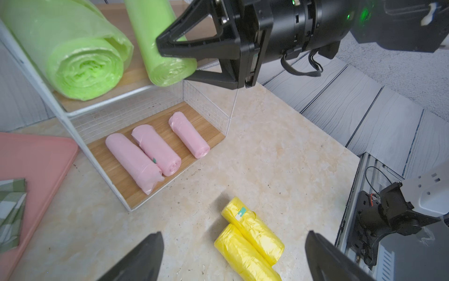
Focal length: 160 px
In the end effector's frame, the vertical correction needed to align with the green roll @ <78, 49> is 0.097 metres up.
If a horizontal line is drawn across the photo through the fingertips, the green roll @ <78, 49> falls above it.
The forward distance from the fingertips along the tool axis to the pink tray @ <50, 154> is 0.230 metres.
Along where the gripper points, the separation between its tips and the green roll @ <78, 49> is 0.074 metres.
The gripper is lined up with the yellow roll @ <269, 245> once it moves 0.075 metres right and 0.204 metres down.
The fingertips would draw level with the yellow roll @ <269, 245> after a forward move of 0.130 metres.
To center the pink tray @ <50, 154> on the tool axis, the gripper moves 0.380 metres left and 0.071 metres down.
